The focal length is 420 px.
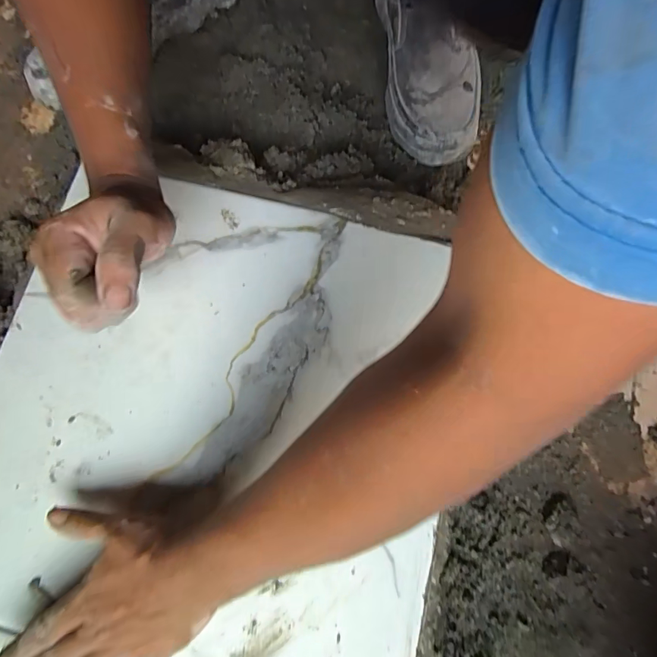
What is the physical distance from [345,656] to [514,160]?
0.351 m

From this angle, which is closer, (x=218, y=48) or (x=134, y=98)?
(x=134, y=98)

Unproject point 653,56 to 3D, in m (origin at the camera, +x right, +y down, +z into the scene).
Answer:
(0.065, -0.055, 0.091)

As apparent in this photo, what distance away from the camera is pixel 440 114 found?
46.3 centimetres

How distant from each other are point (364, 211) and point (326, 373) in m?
0.157

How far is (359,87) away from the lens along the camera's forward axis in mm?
517

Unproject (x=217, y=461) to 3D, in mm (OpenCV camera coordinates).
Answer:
(-92, 110, 339)

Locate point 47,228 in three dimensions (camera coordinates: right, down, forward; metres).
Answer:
(-0.159, -0.056, 0.229)

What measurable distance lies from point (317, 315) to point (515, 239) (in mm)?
258

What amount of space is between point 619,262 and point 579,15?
2.25 inches

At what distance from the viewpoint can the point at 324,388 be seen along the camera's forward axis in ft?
1.179

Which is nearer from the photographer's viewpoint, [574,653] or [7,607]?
[7,607]

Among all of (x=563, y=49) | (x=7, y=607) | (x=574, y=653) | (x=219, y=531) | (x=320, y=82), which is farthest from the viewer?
(x=320, y=82)

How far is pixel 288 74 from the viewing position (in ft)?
1.658

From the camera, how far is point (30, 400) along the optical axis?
343mm

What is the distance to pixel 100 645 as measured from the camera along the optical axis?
0.277 m

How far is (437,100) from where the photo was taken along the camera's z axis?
468 millimetres

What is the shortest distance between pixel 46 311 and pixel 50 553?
20.3 centimetres

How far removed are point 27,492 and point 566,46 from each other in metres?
0.425

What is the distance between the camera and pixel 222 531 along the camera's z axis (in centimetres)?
24.0

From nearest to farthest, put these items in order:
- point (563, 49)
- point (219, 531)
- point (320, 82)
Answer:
point (563, 49) < point (219, 531) < point (320, 82)

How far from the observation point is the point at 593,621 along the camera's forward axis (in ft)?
1.293

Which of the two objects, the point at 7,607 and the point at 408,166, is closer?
the point at 7,607
